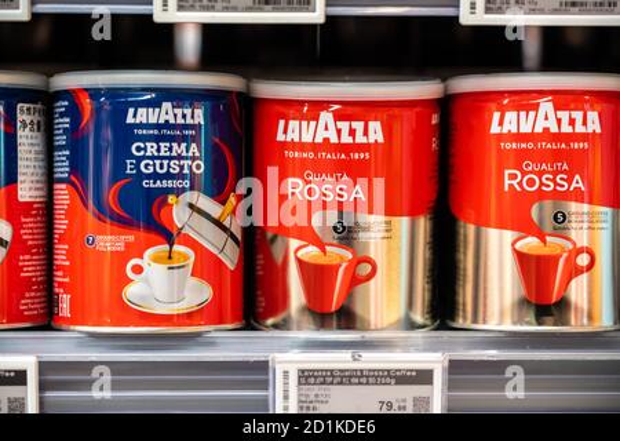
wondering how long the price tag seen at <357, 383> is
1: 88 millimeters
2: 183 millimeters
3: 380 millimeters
1

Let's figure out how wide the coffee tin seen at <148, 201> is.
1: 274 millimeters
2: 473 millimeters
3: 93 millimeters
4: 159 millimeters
3

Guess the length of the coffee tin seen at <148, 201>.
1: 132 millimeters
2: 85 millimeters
1

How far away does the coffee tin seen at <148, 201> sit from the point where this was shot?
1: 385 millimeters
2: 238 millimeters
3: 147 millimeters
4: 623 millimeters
4

